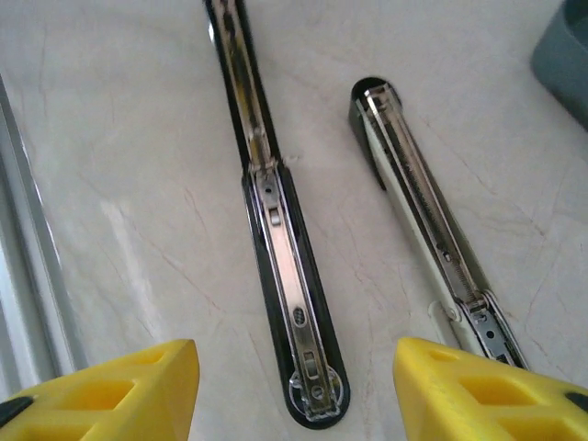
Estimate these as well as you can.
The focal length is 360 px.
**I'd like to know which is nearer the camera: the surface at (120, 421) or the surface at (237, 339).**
The surface at (120, 421).

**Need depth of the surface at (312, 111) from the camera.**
9.6 in.

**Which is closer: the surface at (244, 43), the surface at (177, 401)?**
The surface at (177, 401).

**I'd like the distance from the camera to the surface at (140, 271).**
8.8 in.

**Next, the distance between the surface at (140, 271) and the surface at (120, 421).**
7.1 in.

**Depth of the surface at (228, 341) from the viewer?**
8.4 in.

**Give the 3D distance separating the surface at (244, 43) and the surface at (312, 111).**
2.4 in.

